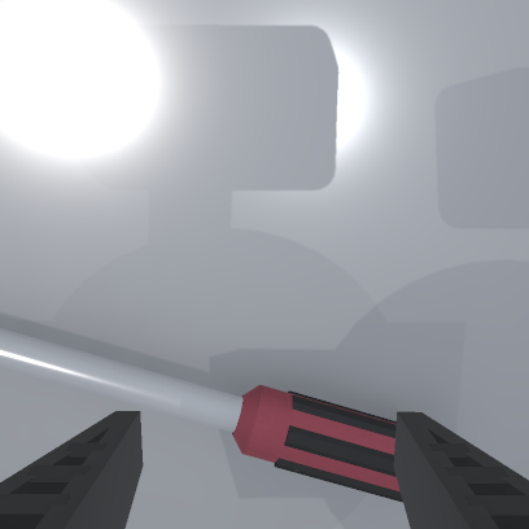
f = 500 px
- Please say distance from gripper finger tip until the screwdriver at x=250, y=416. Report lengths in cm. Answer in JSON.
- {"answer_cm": 1.8}
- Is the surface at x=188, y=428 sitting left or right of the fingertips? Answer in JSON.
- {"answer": "left"}
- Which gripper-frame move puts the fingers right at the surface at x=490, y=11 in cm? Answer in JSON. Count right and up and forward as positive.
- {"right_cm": 4.4, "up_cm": 7.5, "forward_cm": 2.8}
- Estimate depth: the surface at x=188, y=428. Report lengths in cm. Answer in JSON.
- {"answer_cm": 11.9}
